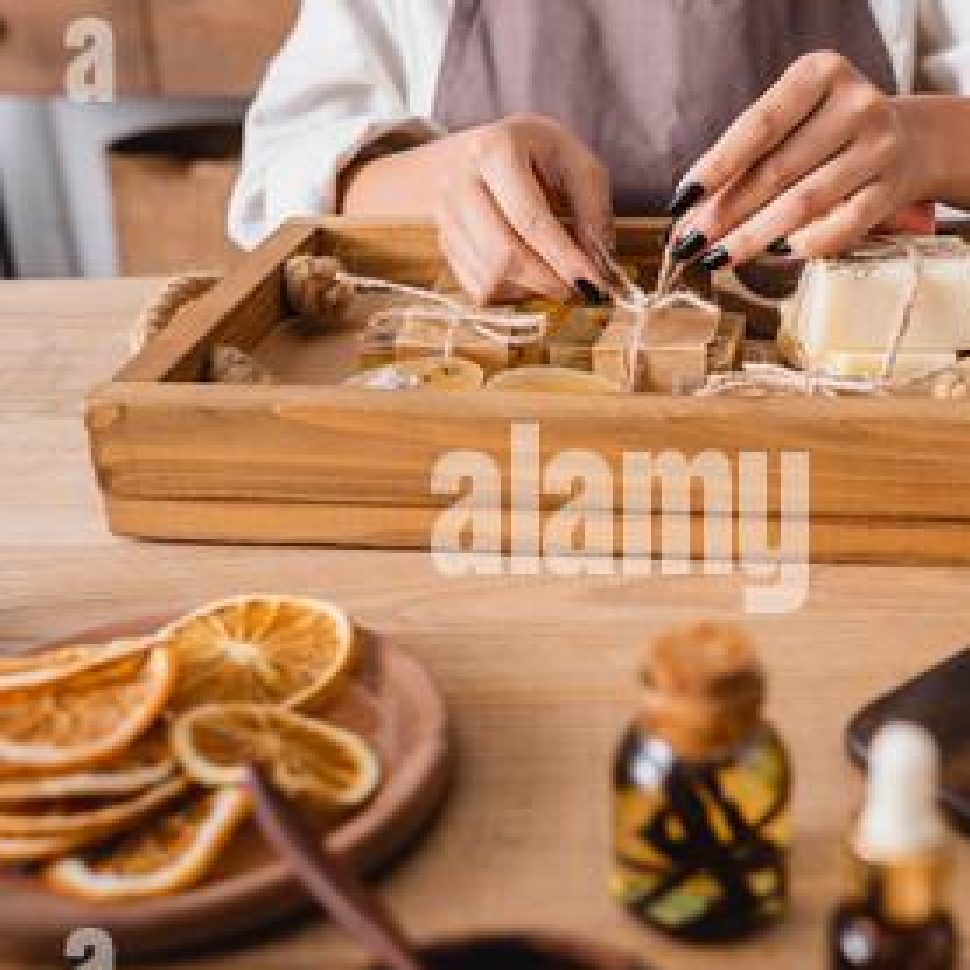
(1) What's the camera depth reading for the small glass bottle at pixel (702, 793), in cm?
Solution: 67.0
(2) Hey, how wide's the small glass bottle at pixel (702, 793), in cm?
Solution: 5.0
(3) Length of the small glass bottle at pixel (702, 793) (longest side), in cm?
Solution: 9.0
